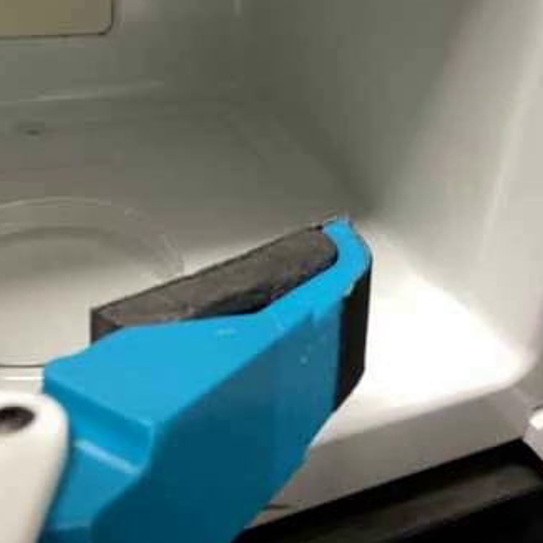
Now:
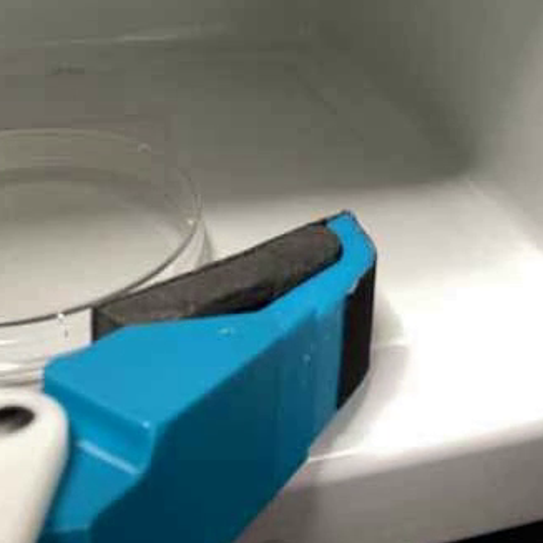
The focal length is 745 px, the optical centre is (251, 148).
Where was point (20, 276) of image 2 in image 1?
[46, 319]
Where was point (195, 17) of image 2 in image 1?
[139, 74]
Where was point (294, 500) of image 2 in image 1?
hidden
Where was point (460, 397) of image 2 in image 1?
[372, 389]
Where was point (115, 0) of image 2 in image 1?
[71, 63]
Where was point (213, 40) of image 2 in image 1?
[155, 93]
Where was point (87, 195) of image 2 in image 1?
[83, 248]
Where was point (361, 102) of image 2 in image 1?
[284, 152]
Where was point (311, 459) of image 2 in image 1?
hidden
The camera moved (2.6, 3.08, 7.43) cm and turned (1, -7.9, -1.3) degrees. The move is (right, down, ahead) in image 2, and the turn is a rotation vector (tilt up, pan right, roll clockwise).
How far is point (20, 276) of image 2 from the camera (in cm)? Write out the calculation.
Same point in image 1: (46, 319)
Lens distortion: small
Corrected for the turn = (46, 319) rotated by (-1, 7.9, 1.3) degrees = (149, 324)
Shift in x = 149 - 20 = 129 px
Pixels from centre = 149 - 251 = -102 px
Depth = (focal length * move right - pixels from centre * move ahead) / shift = (745 * 2.6 - (-102) * 7.43) / 129 = (1937 - (-757.86)) / 129 = 2694.86 / 129 = 20.9 cm
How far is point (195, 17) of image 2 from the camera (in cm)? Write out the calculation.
Same point in image 1: (139, 74)
Lens distortion: small
Corrected for the turn = (139, 74) rotated by (-1, 7.9, 1.3) degrees = (244, 87)
Shift in y = 87 - 17 = 70 px
Pixels from centre = 87 - 148 = -61 px
Depth = (focal length * move down - pixels from centre * move ahead) / shift = (745 * 3.08 - (-61) * 7.43) / 70 = (2294.6 - (-453.23)) / 70 = 2747.83 / 70 = 39.3 cm
